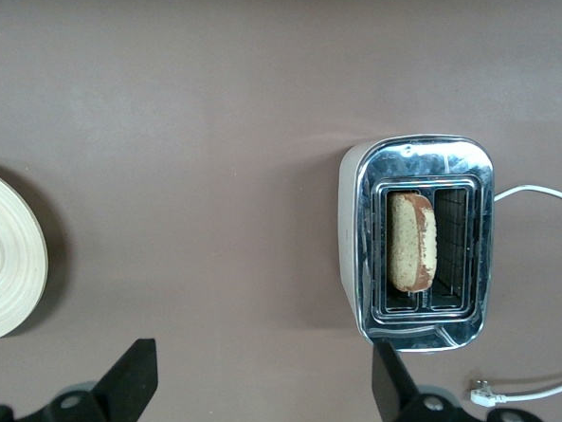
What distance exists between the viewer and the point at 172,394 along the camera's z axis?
638 millimetres

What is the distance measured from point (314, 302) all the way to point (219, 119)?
328 millimetres

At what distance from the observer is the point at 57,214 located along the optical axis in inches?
23.48

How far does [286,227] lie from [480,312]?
29.5cm

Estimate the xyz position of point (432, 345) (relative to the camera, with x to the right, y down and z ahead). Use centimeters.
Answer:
(17.6, 15.7, 41.7)

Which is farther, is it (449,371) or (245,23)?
(449,371)

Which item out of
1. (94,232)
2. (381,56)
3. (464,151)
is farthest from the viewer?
(94,232)

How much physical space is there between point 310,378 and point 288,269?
19.9 centimetres

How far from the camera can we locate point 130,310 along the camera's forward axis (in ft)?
2.024

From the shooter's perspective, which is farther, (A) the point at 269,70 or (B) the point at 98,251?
(B) the point at 98,251

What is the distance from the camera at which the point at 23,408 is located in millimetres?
654

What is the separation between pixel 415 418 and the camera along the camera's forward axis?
0.096 metres

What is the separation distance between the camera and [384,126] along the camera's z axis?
555 millimetres

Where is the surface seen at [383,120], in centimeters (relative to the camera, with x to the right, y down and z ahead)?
(15.6, -13.7, 55.3)

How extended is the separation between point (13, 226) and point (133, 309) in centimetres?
22.2

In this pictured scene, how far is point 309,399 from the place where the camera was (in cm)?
62.9

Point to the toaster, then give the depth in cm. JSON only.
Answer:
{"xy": [366, 262], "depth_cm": 40.9}

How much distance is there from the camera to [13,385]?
0.647 meters
